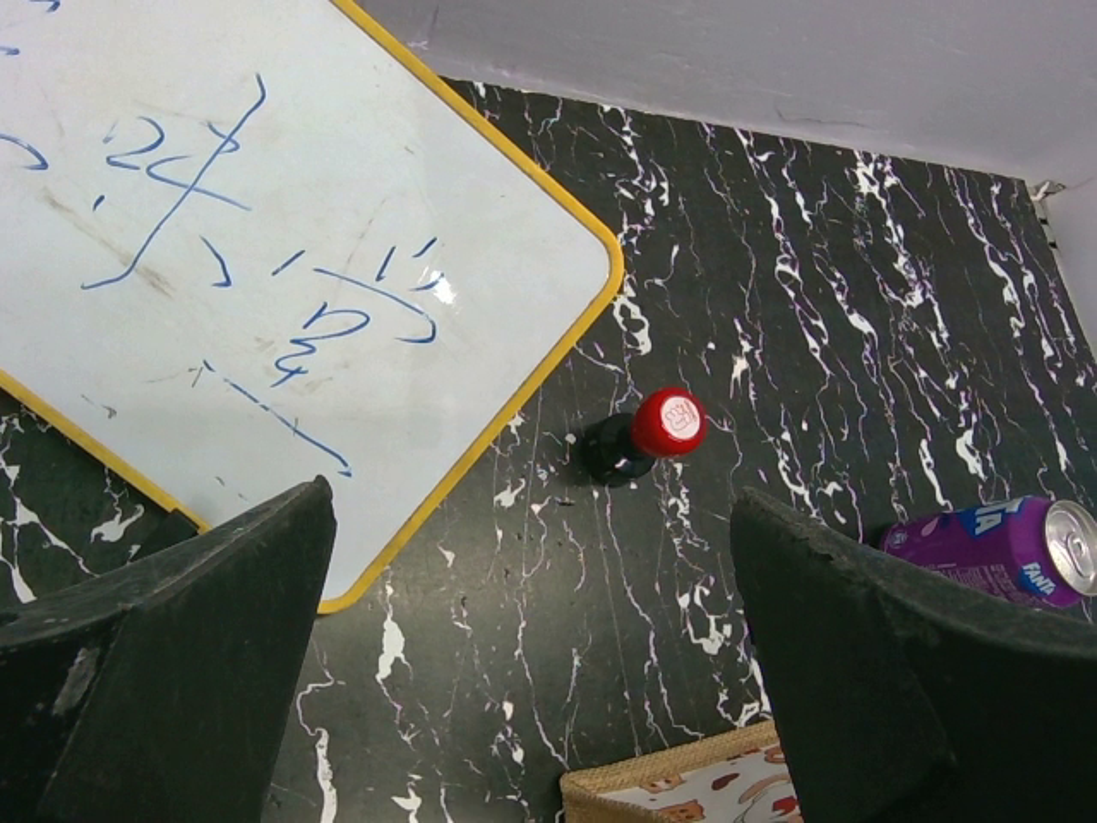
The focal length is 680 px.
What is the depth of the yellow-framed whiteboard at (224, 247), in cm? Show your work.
True span: about 21.1 cm
Edges: (67, 435), (398, 41)
Apparent span = sqrt((398 - 67)^2 + (435 - 41)^2) = 515 px
Depth = focal length * true span / apparent span = 680 * 21.1 / 515 = 27.9 cm
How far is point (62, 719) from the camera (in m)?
0.068
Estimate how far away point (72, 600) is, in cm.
8.2
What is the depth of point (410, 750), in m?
0.315
